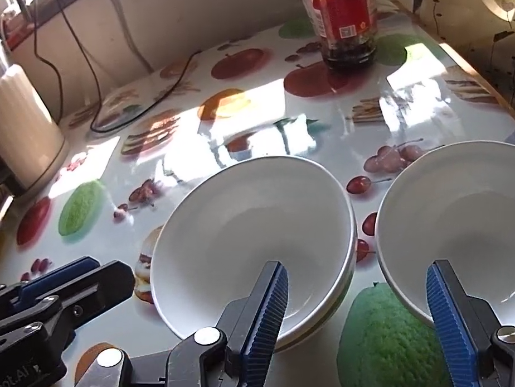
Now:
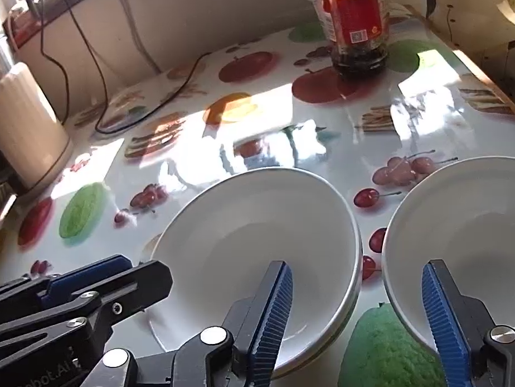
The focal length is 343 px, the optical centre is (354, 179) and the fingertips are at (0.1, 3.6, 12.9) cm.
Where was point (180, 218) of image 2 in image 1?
[181, 206]
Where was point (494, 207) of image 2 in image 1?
[478, 188]
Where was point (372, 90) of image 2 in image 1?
[361, 83]
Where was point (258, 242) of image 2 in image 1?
[257, 226]
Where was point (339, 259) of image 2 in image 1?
[333, 242]
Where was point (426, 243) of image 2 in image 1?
[415, 224]
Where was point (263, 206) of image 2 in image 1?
[261, 194]
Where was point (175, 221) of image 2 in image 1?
[177, 209]
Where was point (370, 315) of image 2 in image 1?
[365, 294]
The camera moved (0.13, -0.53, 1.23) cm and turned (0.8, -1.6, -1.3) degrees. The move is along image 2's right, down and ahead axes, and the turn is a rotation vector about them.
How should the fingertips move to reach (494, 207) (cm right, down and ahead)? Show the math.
Match in image 1: (478, 188)
Lens distortion: too large to triangulate
Depth by eye ~ 16.9 cm
Right of the camera ~ 7.3 cm
Down from the camera ~ 1.5 cm
From the fingertips = (right, down, depth) - fingertips = (7.3, 1.5, 16.9) - (0.1, 3.6, 12.9) = (7.2, -2.1, 4.0) cm
Between the fingers? no
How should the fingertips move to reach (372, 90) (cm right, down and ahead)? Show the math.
Match in image 1: (361, 83)
Lens distortion: small
With the camera's turn undone = (361, 83) rotated by (-0.8, 1.6, 1.3) degrees = (373, 88)
Disparity in y = 88 - 90 = -2 px, too small to triangulate
Depth by eye ~ 34.8 cm
Right of the camera ~ 1.8 cm
Down from the camera ~ -9.2 cm
From the fingertips = (right, down, depth) - fingertips = (1.8, -9.2, 34.8) - (0.1, 3.6, 12.9) = (1.7, -12.8, 21.9) cm
Between the fingers? no
